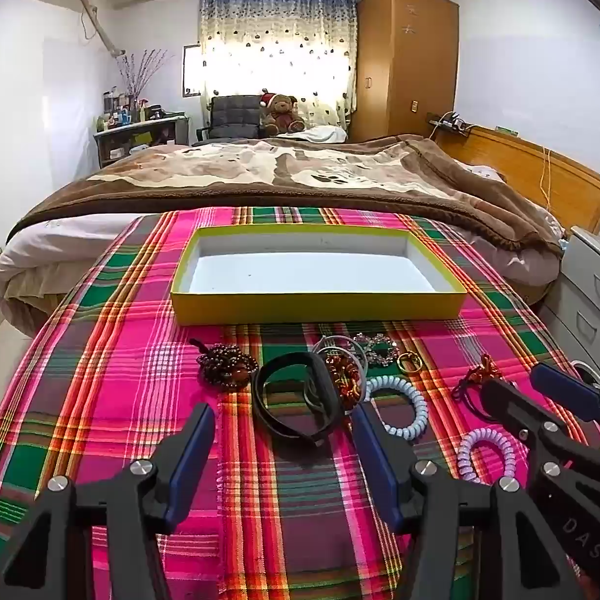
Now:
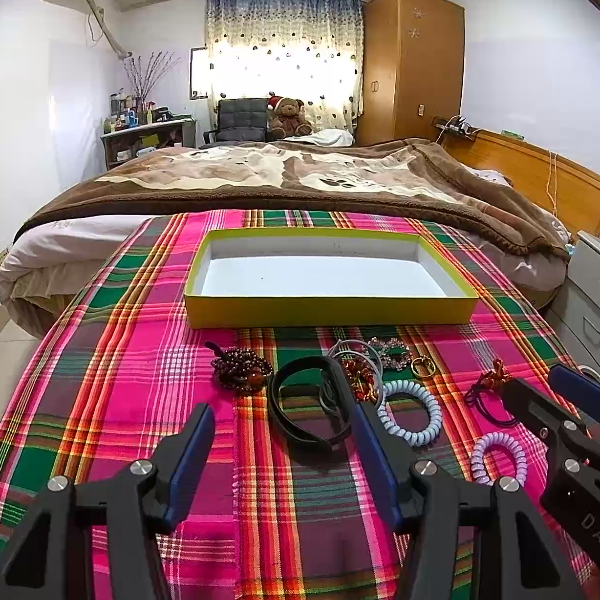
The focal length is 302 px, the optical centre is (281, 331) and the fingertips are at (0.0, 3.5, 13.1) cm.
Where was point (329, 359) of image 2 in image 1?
[312, 355]
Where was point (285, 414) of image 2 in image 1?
[268, 410]
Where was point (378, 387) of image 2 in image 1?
[362, 383]
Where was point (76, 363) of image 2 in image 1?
[66, 361]
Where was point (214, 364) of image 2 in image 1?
[200, 361]
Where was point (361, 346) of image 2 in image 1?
[346, 342]
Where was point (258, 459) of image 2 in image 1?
[242, 455]
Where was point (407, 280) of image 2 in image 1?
[396, 275]
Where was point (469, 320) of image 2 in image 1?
[458, 316]
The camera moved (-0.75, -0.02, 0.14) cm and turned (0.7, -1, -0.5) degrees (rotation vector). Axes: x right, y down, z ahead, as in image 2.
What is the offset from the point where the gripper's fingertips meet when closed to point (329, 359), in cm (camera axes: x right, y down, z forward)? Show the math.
Same point in image 1: (312, 355)
Lens distortion: small
Corrected for the turn = (312, 355) rotated by (-0.7, 1, 0.5) degrees = (317, 359)
Parallax in x = 317 - 329 = -12 px
Pixels from centre = 317 - 281 = 36 px
Depth = (focal length * move right - pixels from centre * move ahead) / parallax = (302 * (-0.75) - 36 * 0.14) / (-12) = (-226.5 - 5.04) / (-12) = -231.54 / (-12) = 19.3 cm
Right of the camera = (x - centre x) * depth / focal length = (329 - 281) * 19.3 / 302 = 3.1 cm
Down from the camera = (y - centre y) * depth / focal length = (359 - 331) * 19.3 / 302 = 1.8 cm
From the fingertips = (right, down, depth) - fingertips = (3.1, 1.8, 19.3) - (0.0, 3.5, 13.1) = (3.1, -1.7, 6.2) cm
If I closed now, would that point be between the fingertips? no
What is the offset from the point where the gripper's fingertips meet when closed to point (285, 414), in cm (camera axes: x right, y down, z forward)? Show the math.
Same point in image 1: (268, 410)
Lens distortion: small
Corrected for the turn = (268, 410) rotated by (-0.7, 1, 0.5) degrees = (273, 414)
Parallax in x = 273 - 285 = -12 px
Pixels from centre = 273 - 281 = -8 px
Depth = (focal length * move right - pixels from centre * move ahead) / parallax = (302 * (-0.75) - (-8) * 0.14) / (-12) = (-226.5 - (-1.12)) / (-12) = -225.38 / (-12) = 18.8 cm
Right of the camera = (x - centre x) * depth / focal length = (285 - 281) * 18.8 / 302 = 0.2 cm
Down from the camera = (y - centre y) * depth / focal length = (414 - 331) * 18.8 / 302 = 5.2 cm
From the fingertips = (right, down, depth) - fingertips = (0.2, 5.2, 18.8) - (0.0, 3.5, 13.1) = (0.2, 1.7, 5.7) cm
If I closed now, would that point be between the fingertips? no
